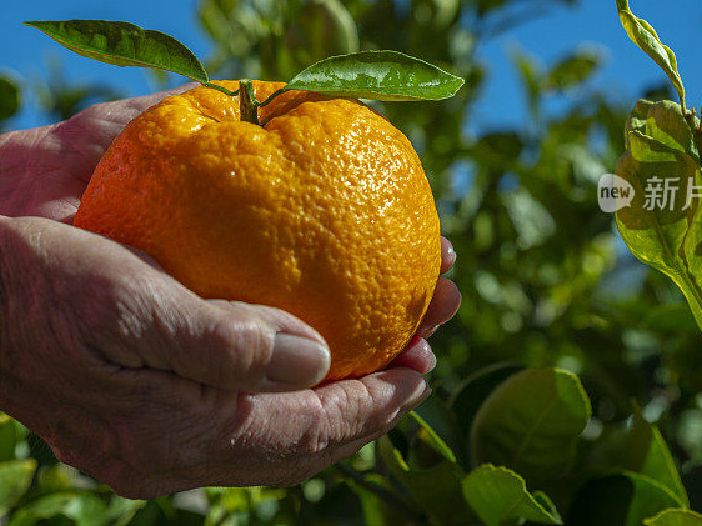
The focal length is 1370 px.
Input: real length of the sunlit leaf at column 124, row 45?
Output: I'd say 2.1 in.
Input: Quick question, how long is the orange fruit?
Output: I'd put the orange fruit at 4.0 in.
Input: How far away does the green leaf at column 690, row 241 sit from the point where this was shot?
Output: That's 14.7 in.
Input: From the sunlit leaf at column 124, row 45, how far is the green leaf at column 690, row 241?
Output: It's about 6.7 in.
